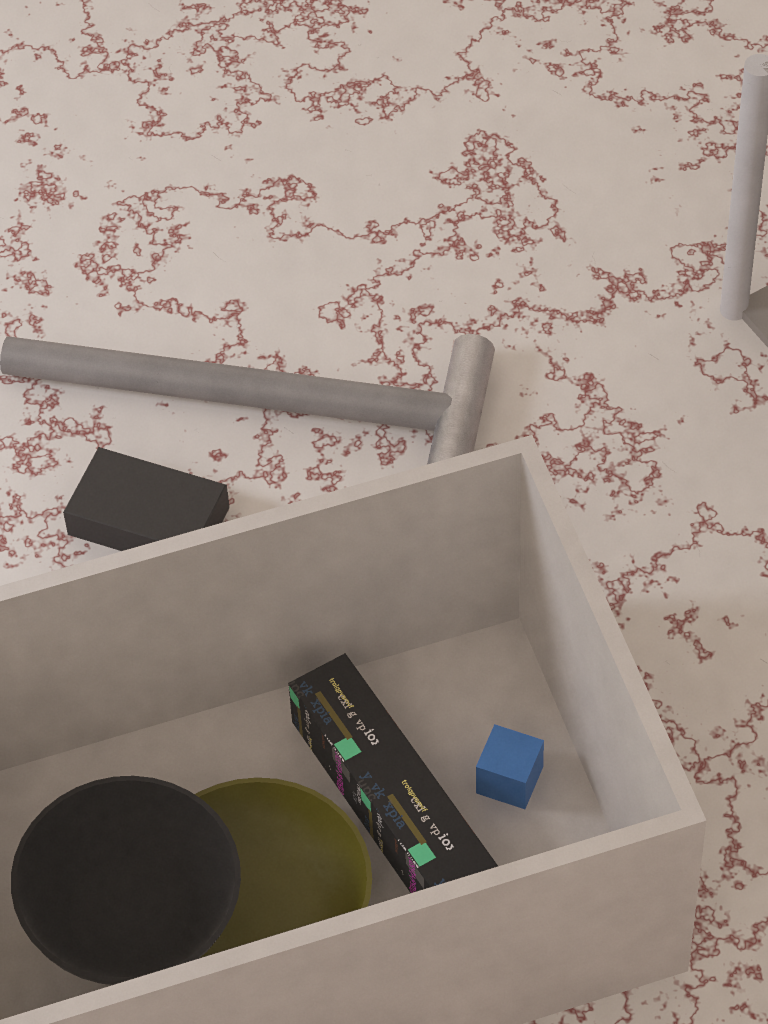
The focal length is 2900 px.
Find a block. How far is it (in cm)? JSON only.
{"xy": [509, 766], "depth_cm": 165.3}
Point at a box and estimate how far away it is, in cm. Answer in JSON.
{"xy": [384, 778], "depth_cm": 163.4}
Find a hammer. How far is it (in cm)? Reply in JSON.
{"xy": [277, 387], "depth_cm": 182.9}
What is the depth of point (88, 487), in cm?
178.6
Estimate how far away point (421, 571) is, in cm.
167.4
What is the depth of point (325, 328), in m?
1.886
